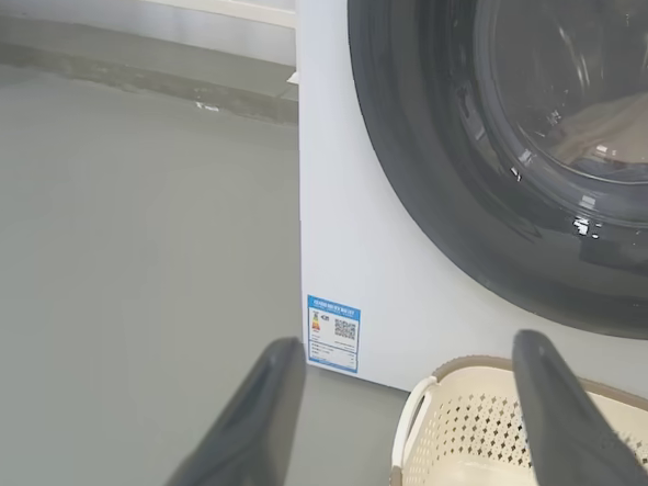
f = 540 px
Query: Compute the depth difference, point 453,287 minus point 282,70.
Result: Approximately -0.78 metres.
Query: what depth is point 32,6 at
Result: The camera is 1.46 metres from point 32,6.
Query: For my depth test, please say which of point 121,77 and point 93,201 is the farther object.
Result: Point 121,77 lies farther out.
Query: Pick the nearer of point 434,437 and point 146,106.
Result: Should be point 434,437.
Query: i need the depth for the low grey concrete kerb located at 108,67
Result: I'd estimate 1.35 metres.
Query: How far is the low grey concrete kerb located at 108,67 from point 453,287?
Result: Straight line: 1.12 metres.
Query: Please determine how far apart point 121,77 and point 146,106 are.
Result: Roughly 0.10 metres.
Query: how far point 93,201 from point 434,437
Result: roughly 0.77 metres
